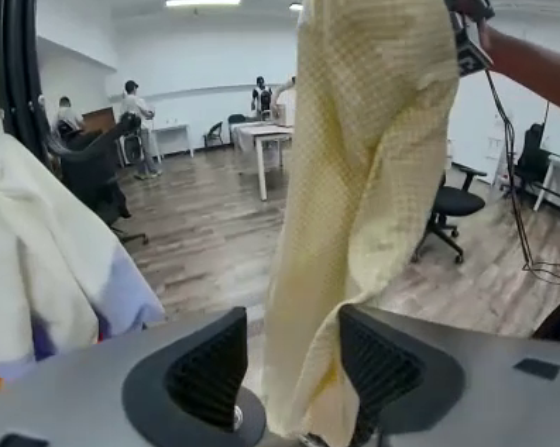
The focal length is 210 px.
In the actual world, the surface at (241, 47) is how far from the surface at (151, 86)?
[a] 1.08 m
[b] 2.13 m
b
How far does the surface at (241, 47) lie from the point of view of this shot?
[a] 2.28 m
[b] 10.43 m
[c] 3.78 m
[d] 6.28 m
c
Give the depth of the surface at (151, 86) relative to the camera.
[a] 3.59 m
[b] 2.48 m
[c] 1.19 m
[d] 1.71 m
a
